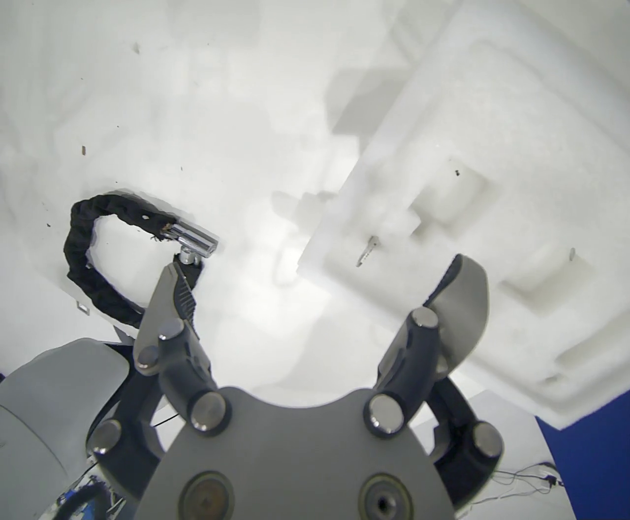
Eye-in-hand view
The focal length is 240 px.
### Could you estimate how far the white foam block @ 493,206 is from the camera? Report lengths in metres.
Looks like 0.142 m.

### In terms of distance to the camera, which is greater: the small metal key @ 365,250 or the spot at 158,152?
That's the spot at 158,152.

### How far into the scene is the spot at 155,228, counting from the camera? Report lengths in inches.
Close to 9.3 in.

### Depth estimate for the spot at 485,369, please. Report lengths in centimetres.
Roughly 19.3 cm from the viewpoint.

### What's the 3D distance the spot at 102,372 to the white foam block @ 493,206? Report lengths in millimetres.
I'd say 685 mm.

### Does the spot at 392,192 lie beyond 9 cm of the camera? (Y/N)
Y

